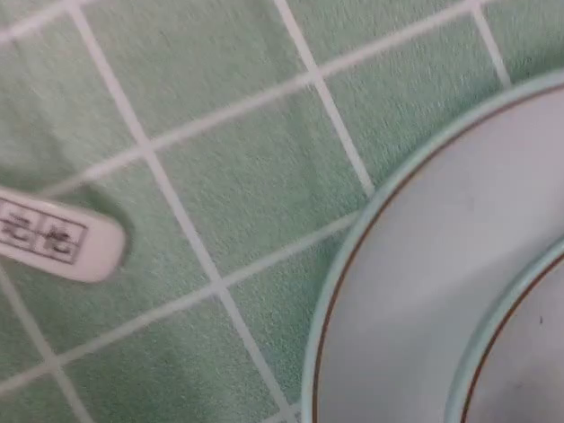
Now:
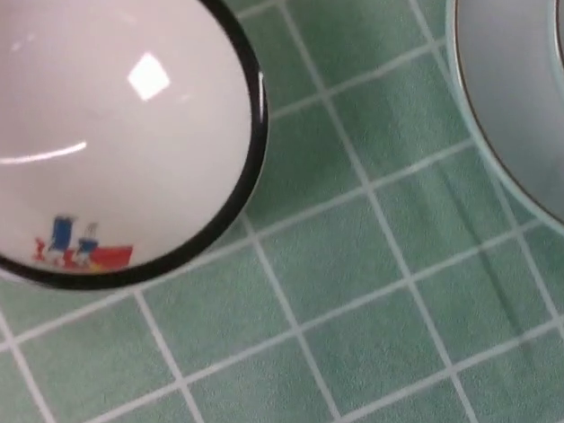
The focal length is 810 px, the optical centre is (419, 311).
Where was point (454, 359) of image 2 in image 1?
out of view
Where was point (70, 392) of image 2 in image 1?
out of view
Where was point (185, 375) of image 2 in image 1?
out of view
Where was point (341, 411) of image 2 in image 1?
out of view
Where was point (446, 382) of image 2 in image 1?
out of view
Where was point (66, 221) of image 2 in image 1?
out of view
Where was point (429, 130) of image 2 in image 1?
out of view
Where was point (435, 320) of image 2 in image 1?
out of view
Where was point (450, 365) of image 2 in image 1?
out of view
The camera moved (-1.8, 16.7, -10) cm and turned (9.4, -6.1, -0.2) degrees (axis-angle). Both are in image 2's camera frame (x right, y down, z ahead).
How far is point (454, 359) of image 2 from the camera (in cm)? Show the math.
In image 1: out of view, so can't triangulate
Depth by eye ≈ 31.8 cm
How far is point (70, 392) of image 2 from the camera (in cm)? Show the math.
In image 1: out of view, so can't triangulate
Depth by eye ≈ 30.0 cm
